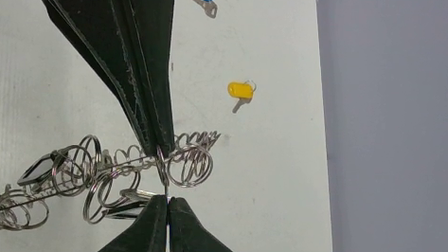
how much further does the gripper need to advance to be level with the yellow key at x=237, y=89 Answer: 0.363 metres
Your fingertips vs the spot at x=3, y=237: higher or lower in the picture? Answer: Higher
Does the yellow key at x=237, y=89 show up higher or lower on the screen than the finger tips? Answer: Higher
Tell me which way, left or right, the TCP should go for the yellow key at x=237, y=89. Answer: Right
